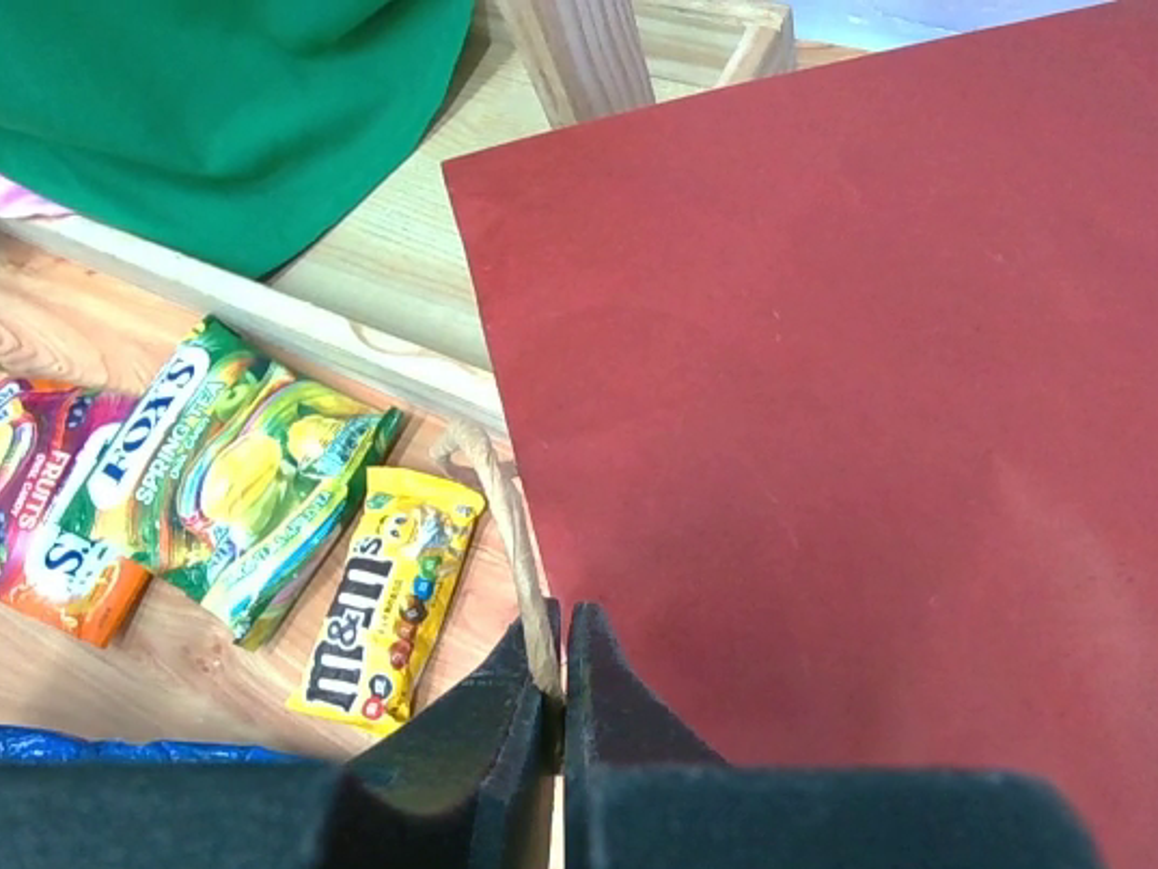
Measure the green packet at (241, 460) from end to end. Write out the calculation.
True span ≈ 12.0 cm
Endpoints: (166, 577), (295, 378)
Span in the image = √((295 − 166)² + (577 − 378)²) = 237 px
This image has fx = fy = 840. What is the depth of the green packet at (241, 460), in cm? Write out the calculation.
Distance from the camera = focal length × true span ÷ span in the image = 840 × 12.0 ÷ 237 = 42.5 cm
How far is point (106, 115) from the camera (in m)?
0.424
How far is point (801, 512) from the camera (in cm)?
18.0
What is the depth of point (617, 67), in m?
0.312
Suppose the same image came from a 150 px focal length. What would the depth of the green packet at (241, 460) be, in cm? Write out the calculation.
Distance from the camera = focal length × true span ÷ span in the image = 150 × 12.0 ÷ 237 = 7.6 cm
